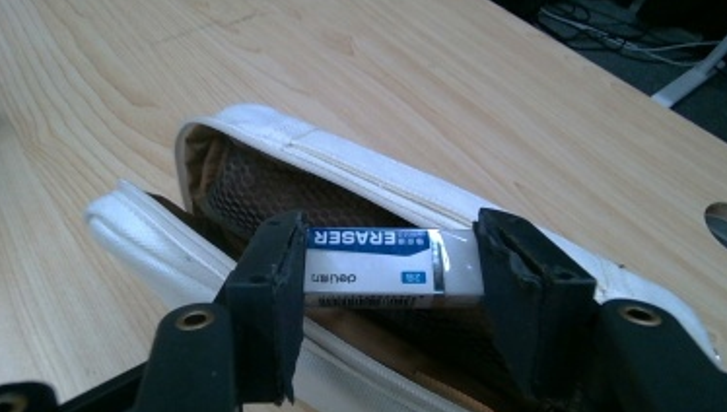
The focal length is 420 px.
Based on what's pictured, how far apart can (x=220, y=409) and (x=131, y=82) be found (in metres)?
0.32

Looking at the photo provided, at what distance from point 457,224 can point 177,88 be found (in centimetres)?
26.3

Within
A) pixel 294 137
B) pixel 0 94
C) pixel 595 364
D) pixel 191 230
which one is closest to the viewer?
pixel 595 364

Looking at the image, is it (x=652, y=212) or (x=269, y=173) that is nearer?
(x=269, y=173)

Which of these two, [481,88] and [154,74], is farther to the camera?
[481,88]

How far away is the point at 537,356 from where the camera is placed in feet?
0.24

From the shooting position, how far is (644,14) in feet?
6.20

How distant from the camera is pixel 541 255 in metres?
0.08

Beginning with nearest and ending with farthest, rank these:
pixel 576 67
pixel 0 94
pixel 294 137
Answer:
1. pixel 294 137
2. pixel 0 94
3. pixel 576 67

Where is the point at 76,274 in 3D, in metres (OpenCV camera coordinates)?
(-0.151, 0.036, 0.219)

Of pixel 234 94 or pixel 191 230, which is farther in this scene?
pixel 234 94

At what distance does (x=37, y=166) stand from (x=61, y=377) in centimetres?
13.9

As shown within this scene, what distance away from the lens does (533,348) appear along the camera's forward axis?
72 mm

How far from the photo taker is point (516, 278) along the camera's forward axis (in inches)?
3.00

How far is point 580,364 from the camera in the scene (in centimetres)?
7.2

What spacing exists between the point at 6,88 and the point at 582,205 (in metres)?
0.41

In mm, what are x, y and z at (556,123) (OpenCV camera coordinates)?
(154, -66, 339)

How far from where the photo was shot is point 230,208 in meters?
0.18

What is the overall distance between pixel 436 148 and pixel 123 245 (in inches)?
8.89

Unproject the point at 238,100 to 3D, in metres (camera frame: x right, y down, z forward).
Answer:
(-0.093, -0.079, 0.312)

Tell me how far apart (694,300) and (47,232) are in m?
0.38

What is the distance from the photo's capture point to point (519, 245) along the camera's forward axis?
8.2cm

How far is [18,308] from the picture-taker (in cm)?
20.6
